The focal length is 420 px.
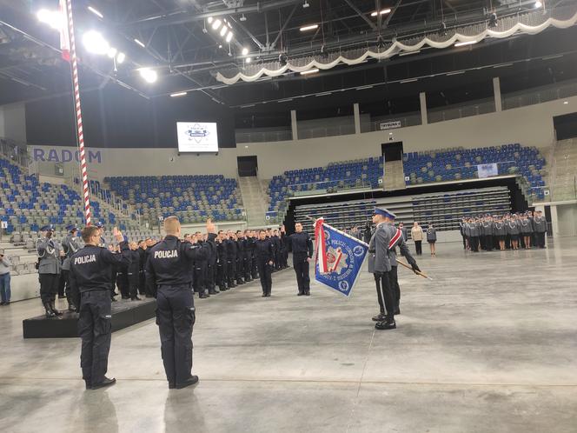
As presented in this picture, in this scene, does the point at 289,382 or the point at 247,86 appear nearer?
the point at 289,382

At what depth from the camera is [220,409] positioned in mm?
3486

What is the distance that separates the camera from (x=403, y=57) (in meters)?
23.4

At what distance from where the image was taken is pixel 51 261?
848cm

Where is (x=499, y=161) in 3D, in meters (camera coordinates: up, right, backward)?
(3.45, 13.16, -26.30)

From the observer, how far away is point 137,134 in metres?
27.5

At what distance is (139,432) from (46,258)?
6553mm

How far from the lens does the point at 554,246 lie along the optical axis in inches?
706

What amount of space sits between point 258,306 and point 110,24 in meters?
10.4

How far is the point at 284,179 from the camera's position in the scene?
30688 mm

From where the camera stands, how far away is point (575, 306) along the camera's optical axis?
6.34m

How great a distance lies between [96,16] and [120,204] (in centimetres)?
1352

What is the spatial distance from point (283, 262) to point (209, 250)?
13.7 meters

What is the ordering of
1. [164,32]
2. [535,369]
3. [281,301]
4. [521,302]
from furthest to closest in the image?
[164,32]
[281,301]
[521,302]
[535,369]

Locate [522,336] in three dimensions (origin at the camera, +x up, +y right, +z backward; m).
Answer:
(-1.43, 2.79, -5.02)

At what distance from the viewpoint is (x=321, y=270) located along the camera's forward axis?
788cm

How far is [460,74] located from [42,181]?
26.2 m

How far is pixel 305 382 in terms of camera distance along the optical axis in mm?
4004

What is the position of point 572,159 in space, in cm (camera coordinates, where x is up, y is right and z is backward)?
(343, 1712, -2541)

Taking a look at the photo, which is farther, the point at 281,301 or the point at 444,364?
the point at 281,301

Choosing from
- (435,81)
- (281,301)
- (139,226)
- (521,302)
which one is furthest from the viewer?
(435,81)

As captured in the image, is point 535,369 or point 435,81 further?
point 435,81

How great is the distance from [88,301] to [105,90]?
2377 centimetres
